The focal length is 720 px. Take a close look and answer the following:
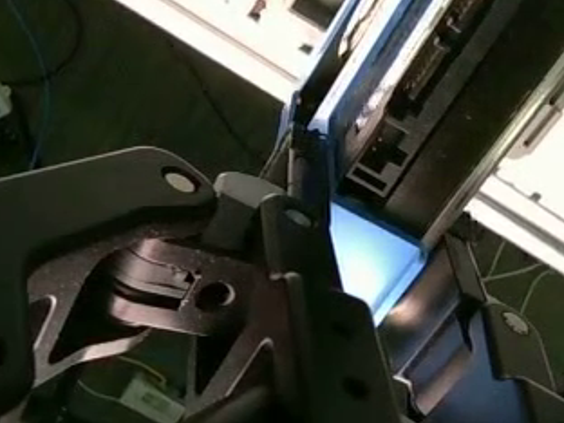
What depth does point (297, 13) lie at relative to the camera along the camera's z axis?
1.402 feet

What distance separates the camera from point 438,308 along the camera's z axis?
0.424ft

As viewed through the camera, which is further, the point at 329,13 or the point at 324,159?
the point at 329,13

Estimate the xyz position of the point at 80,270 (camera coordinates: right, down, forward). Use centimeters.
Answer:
(-2.6, 0.8, 9.3)

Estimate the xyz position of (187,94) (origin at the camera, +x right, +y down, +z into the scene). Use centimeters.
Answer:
(-17.6, -21.6, 136.4)

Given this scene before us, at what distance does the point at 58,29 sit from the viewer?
4.354 ft

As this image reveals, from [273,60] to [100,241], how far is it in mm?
409

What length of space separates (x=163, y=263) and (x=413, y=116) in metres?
0.053

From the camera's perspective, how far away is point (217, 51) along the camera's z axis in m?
0.486

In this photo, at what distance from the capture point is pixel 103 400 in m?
1.676

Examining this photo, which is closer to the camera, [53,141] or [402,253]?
[402,253]

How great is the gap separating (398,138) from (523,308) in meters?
1.546

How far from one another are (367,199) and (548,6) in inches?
1.80

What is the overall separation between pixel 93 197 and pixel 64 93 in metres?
1.354

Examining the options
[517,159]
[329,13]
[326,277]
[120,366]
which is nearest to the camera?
[326,277]

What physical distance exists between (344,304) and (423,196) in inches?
1.70

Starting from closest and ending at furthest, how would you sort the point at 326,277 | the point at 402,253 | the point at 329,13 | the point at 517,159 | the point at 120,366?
the point at 326,277 → the point at 402,253 → the point at 329,13 → the point at 517,159 → the point at 120,366

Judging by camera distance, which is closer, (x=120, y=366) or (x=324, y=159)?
(x=324, y=159)

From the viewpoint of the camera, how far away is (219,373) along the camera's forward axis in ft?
0.341

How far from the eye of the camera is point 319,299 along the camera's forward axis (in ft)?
0.311

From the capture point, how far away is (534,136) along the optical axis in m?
0.466

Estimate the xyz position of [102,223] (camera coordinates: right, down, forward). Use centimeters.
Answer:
(-2.3, 0.2, 9.4)

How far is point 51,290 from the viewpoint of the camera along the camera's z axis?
90mm
